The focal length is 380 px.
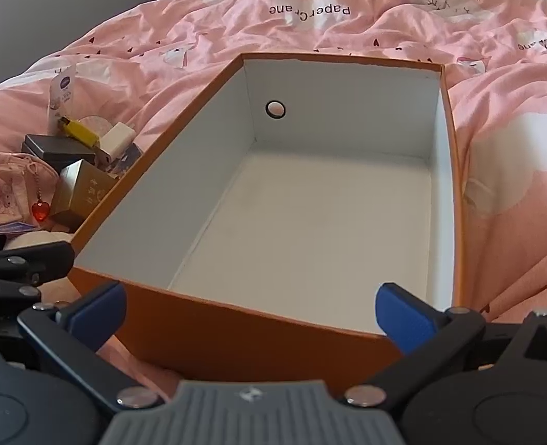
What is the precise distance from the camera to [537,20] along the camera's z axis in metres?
0.666

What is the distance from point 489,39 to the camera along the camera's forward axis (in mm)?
604

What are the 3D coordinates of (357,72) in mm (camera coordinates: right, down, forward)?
(87, -150, 367)

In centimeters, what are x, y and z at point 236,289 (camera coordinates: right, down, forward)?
(-3.1, 5.7, 32.7)

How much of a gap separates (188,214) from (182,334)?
17.4cm

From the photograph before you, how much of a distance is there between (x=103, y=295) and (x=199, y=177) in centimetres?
26.1

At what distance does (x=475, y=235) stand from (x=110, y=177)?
359mm

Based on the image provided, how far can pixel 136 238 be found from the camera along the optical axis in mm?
275

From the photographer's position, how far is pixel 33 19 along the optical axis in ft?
4.424

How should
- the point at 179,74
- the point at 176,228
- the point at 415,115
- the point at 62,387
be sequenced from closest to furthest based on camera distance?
the point at 62,387, the point at 176,228, the point at 415,115, the point at 179,74

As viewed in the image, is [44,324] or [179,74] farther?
[179,74]

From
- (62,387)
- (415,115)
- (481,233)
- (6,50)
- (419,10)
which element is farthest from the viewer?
(6,50)

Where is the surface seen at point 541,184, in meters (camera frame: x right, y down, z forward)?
(0.205, -0.024, 0.245)

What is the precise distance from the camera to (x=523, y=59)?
21.04 inches

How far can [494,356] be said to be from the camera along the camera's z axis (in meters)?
0.075

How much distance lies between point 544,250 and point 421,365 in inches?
9.27

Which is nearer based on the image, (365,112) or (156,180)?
(156,180)

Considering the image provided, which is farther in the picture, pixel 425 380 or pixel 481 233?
pixel 481 233

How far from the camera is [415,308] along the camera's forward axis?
102mm

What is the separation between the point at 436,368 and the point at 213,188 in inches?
13.36

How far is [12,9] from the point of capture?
121.4 cm

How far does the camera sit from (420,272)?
0.308m

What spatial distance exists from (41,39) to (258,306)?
178.5 centimetres
